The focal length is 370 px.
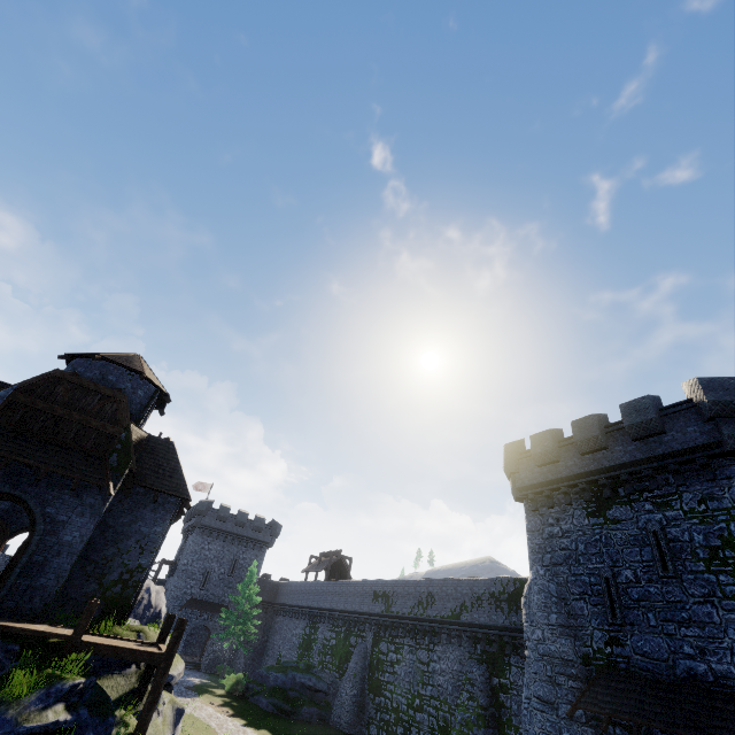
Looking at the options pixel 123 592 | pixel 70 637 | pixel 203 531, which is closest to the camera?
pixel 70 637

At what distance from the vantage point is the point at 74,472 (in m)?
15.1

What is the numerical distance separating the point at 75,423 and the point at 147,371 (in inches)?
279

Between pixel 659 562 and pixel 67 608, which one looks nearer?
pixel 659 562

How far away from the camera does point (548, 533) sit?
1906 centimetres

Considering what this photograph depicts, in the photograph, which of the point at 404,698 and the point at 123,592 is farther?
the point at 404,698

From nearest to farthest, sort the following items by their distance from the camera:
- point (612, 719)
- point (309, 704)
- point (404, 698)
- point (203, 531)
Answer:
1. point (612, 719)
2. point (404, 698)
3. point (309, 704)
4. point (203, 531)

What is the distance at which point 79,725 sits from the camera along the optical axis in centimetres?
1049

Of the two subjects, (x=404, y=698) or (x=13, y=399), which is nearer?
(x=13, y=399)

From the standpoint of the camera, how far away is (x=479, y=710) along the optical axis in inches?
801

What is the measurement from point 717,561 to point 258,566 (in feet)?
162

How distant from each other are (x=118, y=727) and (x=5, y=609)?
5.89 m

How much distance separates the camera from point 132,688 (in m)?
14.1

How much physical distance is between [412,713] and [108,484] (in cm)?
2500

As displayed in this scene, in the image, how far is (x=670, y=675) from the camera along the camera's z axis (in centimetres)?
1303

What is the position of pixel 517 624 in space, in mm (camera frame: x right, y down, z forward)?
(8570, 14678, 21016)

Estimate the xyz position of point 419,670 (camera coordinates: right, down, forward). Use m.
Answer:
(3.68, 21.32, 25.89)

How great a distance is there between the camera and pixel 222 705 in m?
28.0

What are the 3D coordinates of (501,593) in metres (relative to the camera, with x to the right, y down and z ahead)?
(8.25, 13.92, 22.67)

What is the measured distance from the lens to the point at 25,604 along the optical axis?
13250mm

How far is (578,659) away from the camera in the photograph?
1547 cm

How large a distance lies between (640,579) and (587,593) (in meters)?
2.38

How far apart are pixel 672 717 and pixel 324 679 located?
31.9 m
